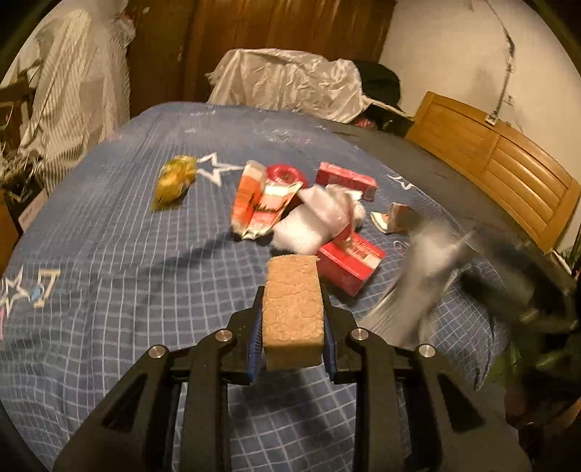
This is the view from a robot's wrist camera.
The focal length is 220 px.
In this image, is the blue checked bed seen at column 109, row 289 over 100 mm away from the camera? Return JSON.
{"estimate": true}
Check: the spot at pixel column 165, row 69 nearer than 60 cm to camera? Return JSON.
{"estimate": false}
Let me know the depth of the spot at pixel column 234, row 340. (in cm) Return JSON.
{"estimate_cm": 7.4}
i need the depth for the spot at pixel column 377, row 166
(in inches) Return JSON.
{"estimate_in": 26.7}
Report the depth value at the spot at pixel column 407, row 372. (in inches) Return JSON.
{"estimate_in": 2.4}
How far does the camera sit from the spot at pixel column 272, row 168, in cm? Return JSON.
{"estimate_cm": 32.0}
